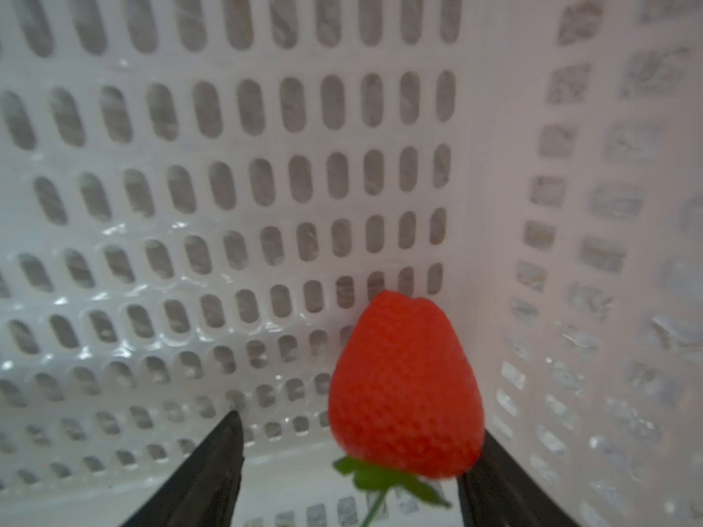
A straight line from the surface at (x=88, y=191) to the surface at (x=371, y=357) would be 80 mm long.
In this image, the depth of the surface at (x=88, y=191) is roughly 72 mm.
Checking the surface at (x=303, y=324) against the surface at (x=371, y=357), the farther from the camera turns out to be the surface at (x=303, y=324).
